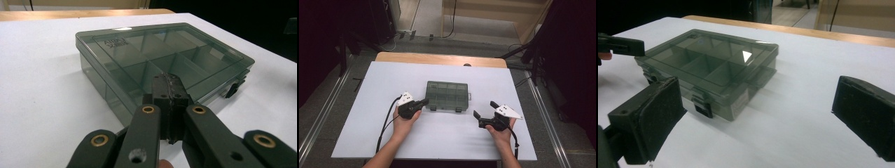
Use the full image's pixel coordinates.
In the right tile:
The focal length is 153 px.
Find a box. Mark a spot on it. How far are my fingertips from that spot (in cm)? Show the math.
Where the fingertips would meet: pixel (758, 92), depth: about 11.2 cm
Box: pixel (702, 59), depth: about 24.1 cm
Ahead = object depth - fingertip depth = 24.1 - 11.2 = 12.9 cm
Right of the fingertips: about -7.8 cm
Down from the fingertips: about -4.5 cm
Distance = sqrt(ahead^2 + right^2 + down^2) = sqrt(12.9^2 + (-7.8)^2 + (-4.5)^2) = 15.7 cm
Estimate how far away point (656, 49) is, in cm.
26.6
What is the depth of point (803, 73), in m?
0.255
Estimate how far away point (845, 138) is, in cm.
16.1
